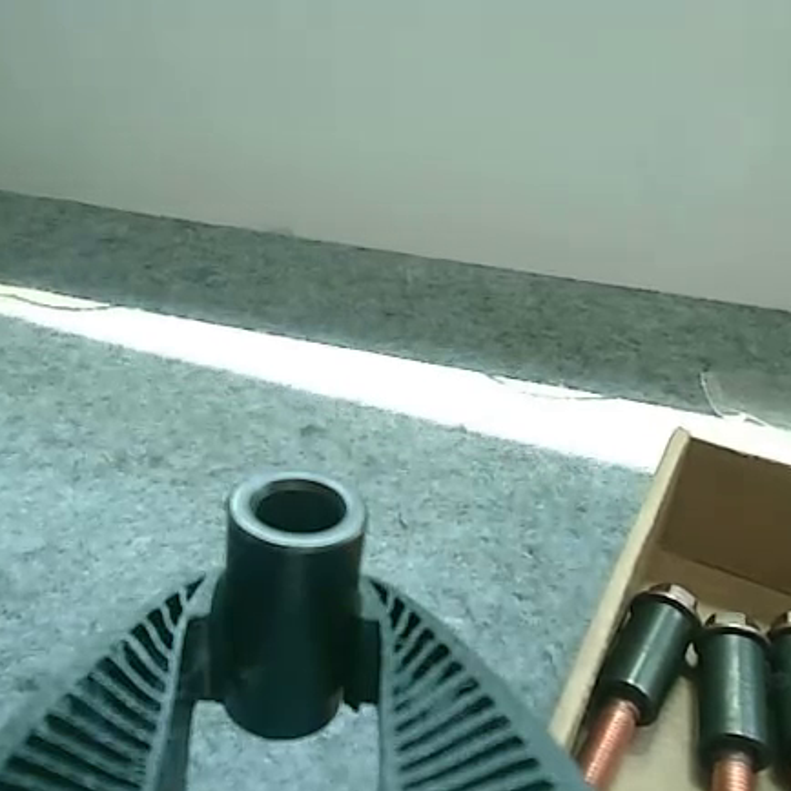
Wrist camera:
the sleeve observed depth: 4 inches
